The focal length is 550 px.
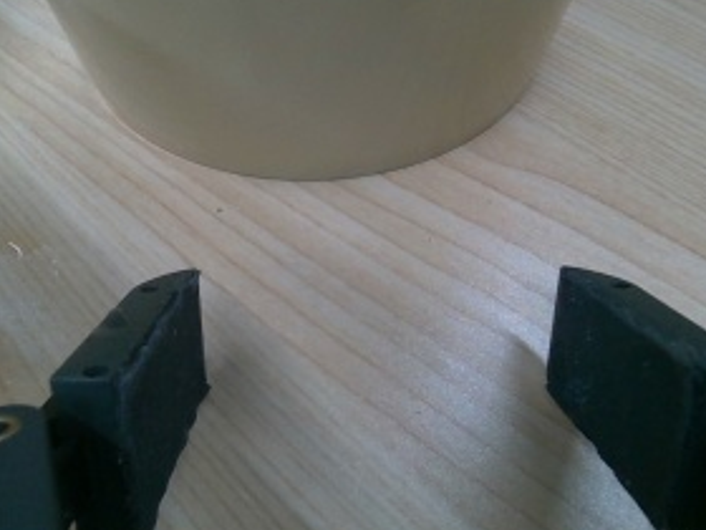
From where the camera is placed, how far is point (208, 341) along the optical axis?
0.109 meters

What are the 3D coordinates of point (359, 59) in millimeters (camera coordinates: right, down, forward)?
(1, -38, 101)

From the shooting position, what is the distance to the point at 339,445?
0.326 feet

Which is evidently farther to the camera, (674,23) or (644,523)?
(674,23)

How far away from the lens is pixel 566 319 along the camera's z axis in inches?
3.53

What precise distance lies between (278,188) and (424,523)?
77 mm

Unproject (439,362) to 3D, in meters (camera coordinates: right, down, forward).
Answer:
(0.017, 0.019, 0.108)

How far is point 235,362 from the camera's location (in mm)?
107

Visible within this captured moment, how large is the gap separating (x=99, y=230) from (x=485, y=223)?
8.7 centimetres

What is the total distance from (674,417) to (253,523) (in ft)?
0.217

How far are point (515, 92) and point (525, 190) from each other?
0.085 ft

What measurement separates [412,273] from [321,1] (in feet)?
0.185

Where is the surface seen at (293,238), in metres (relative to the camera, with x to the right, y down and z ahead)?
(-0.013, -0.006, 0.121)

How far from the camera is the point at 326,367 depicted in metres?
0.107

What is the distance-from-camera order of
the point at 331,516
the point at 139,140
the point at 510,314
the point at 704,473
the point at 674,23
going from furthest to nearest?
the point at 674,23 → the point at 139,140 → the point at 510,314 → the point at 331,516 → the point at 704,473

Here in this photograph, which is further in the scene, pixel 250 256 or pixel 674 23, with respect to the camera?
pixel 674 23

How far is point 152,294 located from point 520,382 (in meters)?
0.070

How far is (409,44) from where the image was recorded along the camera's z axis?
10.1cm

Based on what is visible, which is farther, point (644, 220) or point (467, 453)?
point (644, 220)

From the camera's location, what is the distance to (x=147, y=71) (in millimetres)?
110

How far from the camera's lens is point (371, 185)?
0.130 meters

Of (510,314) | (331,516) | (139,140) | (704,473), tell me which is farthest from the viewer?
(139,140)

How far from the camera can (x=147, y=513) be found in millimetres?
60
